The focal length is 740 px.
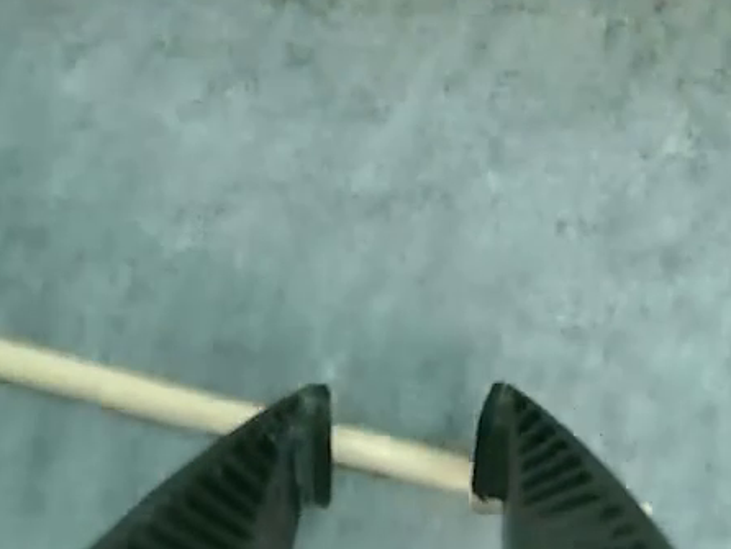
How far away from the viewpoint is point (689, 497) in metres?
0.157

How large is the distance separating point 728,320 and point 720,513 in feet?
0.137

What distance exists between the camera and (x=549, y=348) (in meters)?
0.160

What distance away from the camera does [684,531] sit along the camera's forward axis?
0.156m

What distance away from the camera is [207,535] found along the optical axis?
3.72 inches

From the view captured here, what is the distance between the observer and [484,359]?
0.159 metres

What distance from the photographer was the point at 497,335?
0.160 meters

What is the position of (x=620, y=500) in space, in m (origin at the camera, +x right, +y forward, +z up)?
(0.034, 0.099, -0.030)

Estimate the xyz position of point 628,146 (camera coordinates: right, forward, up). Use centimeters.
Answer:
(6.0, 16.9, 2.9)

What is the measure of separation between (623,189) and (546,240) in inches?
0.86

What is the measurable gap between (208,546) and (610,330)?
0.103m

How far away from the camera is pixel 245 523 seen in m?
0.098

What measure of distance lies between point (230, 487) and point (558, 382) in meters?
0.083

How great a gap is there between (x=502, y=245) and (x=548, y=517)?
0.255 ft

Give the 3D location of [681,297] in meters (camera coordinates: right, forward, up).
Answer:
(0.070, 0.164, -0.005)

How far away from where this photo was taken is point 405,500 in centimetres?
15.9

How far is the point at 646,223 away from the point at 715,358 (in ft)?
0.109

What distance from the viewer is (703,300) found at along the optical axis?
6.46 inches
